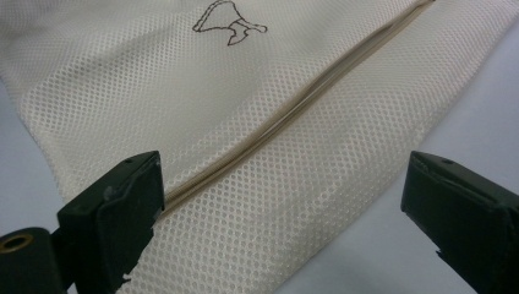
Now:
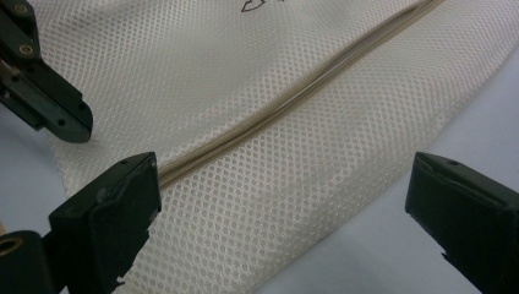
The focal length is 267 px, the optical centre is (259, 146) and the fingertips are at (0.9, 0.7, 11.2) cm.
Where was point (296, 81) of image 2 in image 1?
[280, 106]
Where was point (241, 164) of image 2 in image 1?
[233, 190]
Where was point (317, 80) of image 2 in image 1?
[300, 103]
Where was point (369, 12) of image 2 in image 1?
[345, 35]
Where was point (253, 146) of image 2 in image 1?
[244, 171]
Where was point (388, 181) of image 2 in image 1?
[374, 195]
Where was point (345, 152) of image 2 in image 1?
[330, 170]
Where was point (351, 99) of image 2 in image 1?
[333, 119]
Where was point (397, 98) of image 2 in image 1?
[376, 114]
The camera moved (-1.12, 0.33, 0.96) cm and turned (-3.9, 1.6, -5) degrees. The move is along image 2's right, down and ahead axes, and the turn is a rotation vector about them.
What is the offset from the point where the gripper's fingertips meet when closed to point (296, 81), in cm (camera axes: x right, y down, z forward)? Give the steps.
Same point in image 1: (280, 106)
Lens distortion: small
With the camera's turn undone = (280, 106) rotated by (3.9, -1.6, 5) degrees = (277, 89)
Parallax in x = 277 - 296 = -19 px
Pixels from centre = 277 - 259 = 18 px
Depth = (focal length * move right - pixels from centre * move ahead) / parallax = (267 * (-1.12) - 18 * 0.96) / (-19) = (-299.04 - 17.28) / (-19) = -316.32 / (-19) = 16.6 cm
Right of the camera = (x - centre x) * depth / focal length = (296 - 259) * 16.6 / 267 = 2.3 cm
Down from the camera = (y - centre y) * depth / focal length = (81 - 146) * 16.6 / 267 = -4.0 cm
Offset = (right, down, depth) - fingertips = (2.3, -4.0, 16.6) - (0.9, 0.7, 11.2) = (1.4, -4.7, 5.4) cm
Between the fingers? no
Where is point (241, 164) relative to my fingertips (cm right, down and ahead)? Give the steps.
Same point in image 1: (233, 190)
Lens distortion: small
With the camera's turn undone = (233, 190) rotated by (3.9, -1.6, 5) degrees = (223, 169)
Parallax in x = 223 - 241 = -18 px
Pixels from centre = 223 - 259 = -36 px
Depth = (focal length * move right - pixels from centre * move ahead) / parallax = (267 * (-1.12) - (-36) * 0.96) / (-18) = (-299.04 - (-34.56)) / (-18) = -264.48 / (-18) = 14.7 cm
Right of the camera = (x - centre x) * depth / focal length = (241 - 259) * 14.7 / 267 = -1.0 cm
Down from the camera = (y - centre y) * depth / focal length = (164 - 146) * 14.7 / 267 = 1.0 cm
Offset = (right, down, depth) - fingertips = (-1.0, 1.0, 14.7) - (0.9, 0.7, 11.2) = (-1.9, 0.3, 3.5) cm
Between the fingers? no
